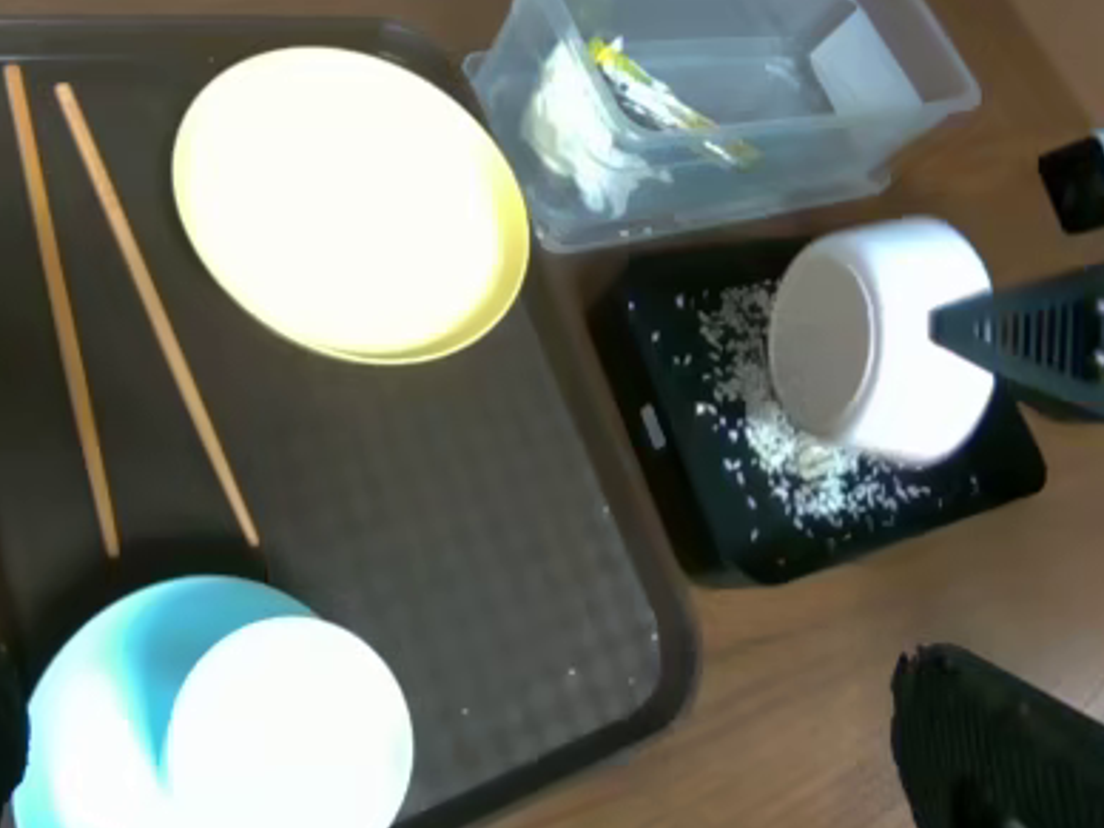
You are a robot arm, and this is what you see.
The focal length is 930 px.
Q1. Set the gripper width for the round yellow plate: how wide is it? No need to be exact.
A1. 18 centimetres

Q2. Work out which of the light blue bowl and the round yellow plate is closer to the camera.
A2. The light blue bowl

